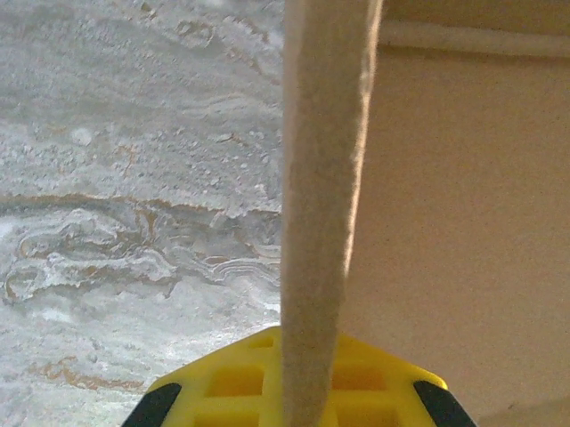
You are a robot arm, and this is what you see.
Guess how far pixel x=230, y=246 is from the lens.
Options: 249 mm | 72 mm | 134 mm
249 mm
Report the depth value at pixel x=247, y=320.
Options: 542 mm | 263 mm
263 mm
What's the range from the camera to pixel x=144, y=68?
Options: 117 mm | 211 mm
211 mm
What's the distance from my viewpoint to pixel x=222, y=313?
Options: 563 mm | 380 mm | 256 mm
256 mm
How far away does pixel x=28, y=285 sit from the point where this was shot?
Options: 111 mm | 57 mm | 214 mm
214 mm
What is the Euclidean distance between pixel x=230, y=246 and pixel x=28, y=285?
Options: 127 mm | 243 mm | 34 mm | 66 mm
127 mm
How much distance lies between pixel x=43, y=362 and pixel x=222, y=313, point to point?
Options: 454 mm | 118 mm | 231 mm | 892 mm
118 mm
